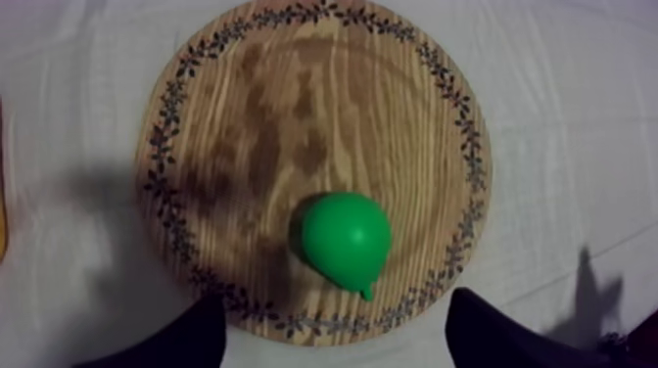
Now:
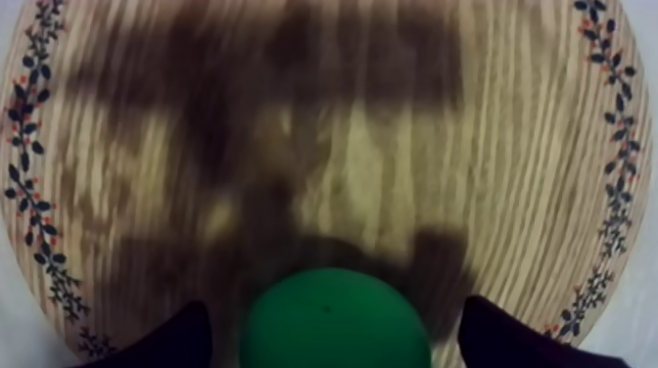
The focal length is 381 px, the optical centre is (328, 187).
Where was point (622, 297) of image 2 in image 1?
[507, 196]
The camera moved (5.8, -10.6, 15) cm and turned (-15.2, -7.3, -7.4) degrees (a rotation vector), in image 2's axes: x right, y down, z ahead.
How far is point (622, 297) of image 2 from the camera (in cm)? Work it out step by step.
In image 1: (507, 196)
Lens distortion: too large to triangulate
Depth ≈ 14.5 cm
